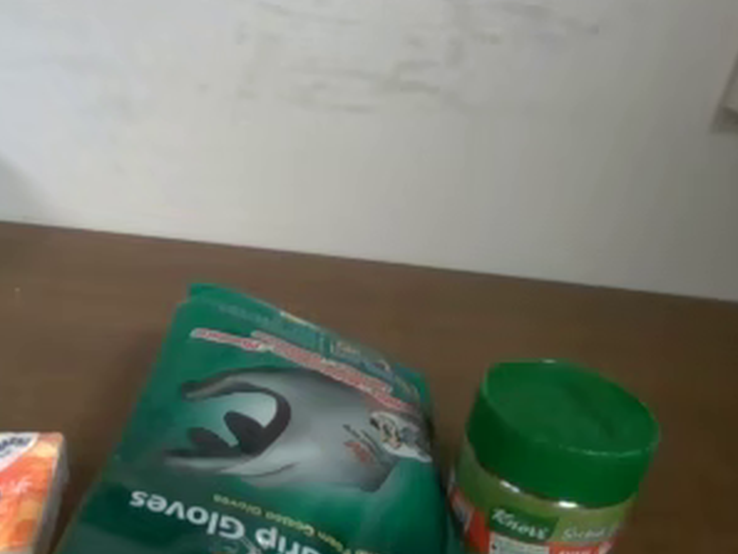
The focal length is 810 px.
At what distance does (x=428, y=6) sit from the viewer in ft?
1.864

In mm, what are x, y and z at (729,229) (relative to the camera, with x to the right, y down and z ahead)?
(258, -33, 665)

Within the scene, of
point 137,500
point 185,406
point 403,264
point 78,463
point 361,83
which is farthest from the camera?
point 403,264

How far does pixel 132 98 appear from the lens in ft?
1.862

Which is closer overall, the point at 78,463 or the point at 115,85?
the point at 78,463

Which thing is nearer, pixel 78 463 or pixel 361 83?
pixel 78 463

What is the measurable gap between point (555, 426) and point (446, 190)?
33.9cm

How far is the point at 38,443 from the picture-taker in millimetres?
321

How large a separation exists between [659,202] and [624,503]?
0.376 m

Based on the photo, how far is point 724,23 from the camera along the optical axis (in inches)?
23.52

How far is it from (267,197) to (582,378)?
1.074 ft

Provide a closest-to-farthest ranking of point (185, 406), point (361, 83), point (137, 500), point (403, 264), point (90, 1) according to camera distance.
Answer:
point (137, 500) < point (185, 406) < point (90, 1) < point (361, 83) < point (403, 264)

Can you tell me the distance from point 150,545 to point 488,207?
0.454 m

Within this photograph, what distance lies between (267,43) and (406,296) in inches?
7.94

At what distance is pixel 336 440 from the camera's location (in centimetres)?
31.9

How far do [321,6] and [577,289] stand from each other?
288 mm

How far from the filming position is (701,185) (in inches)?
25.49

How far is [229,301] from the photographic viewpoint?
0.397 m

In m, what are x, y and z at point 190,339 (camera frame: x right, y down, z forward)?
(-0.079, 0.027, 0.351)

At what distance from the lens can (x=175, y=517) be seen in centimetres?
24.0

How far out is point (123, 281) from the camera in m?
0.533

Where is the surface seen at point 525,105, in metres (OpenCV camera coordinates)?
(0.104, -0.118, 0.605)

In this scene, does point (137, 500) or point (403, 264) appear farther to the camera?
point (403, 264)
